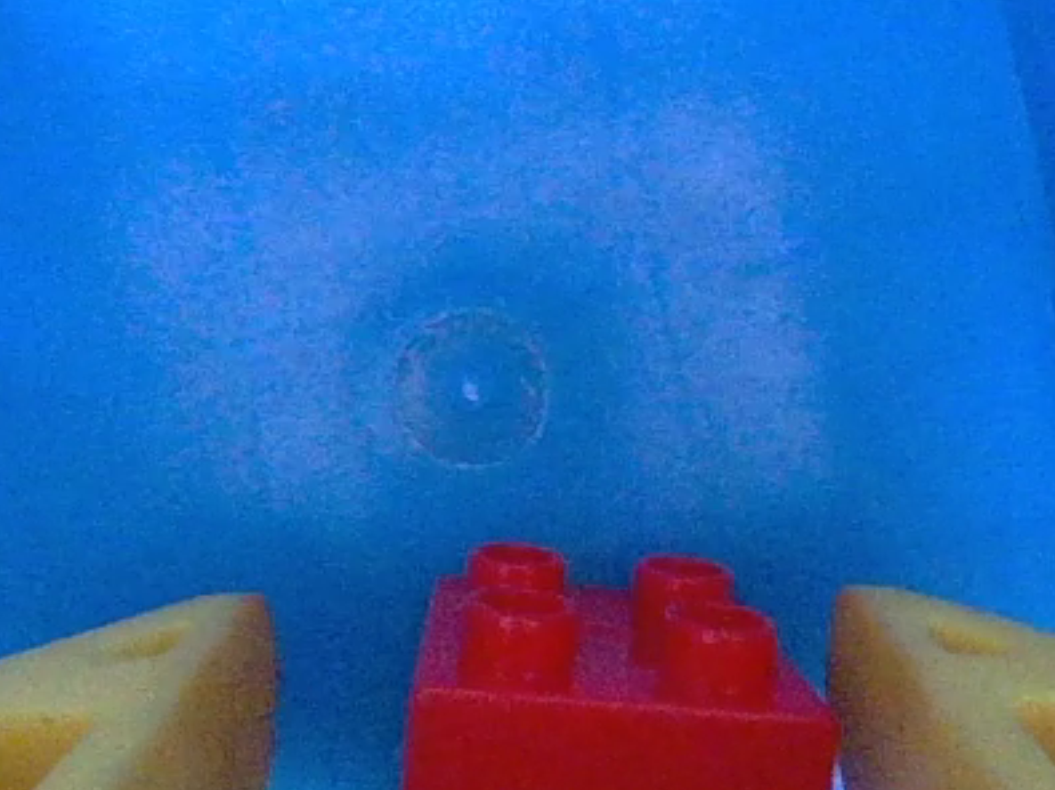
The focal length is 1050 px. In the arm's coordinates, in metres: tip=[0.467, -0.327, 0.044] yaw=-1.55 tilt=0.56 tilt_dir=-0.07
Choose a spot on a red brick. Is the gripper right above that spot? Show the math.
Red brick: pixel (615, 751)
Spot straight below the gripper: (548, 649)
Error right in the image: about 0.004 m
Error up in the image: about -0.002 m
Image right, in the arm's axes = (cos(yaw), sin(yaw)) = (cos(-1.55), sin(-1.55)) = (0.021, -1.000)
Image up, in the arm's axes = (-sin(yaw), cos(yaw)) = (1.000, 0.021)
Move = error right * image right + error up * image up = 0.004 * (0.021, -1.000) + (-0.002) * (1.000, 0.021) = (-0.002, -0.004) m
Goal = tip + move = (0.467, -0.327) + (-0.002, -0.004) = (0.465, -0.331) m
Length of the move = sqrt((-0.002)^2 + (-0.004)^2) = 0.004 m
Lined up (within 0.02 m)? 0.004 < 0.02, so yes
